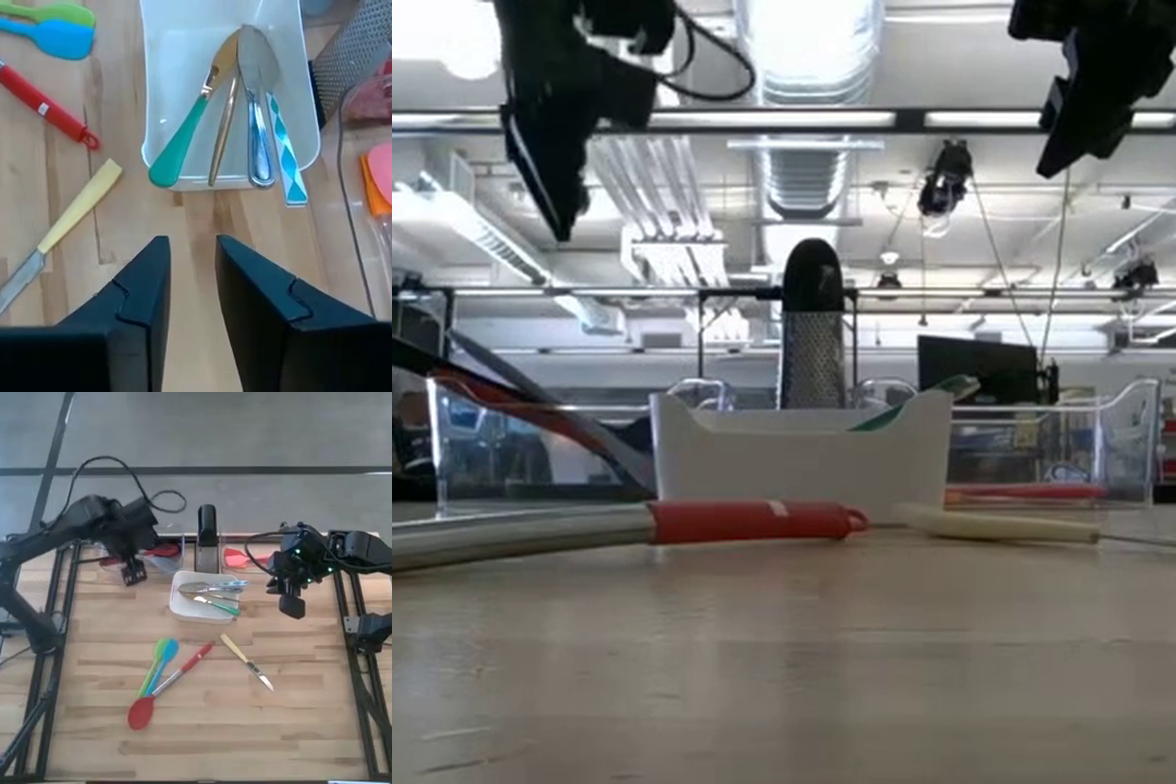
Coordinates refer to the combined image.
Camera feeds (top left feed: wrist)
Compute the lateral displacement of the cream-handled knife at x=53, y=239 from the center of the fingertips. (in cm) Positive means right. -11.5
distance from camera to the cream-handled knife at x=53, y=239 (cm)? 33.3
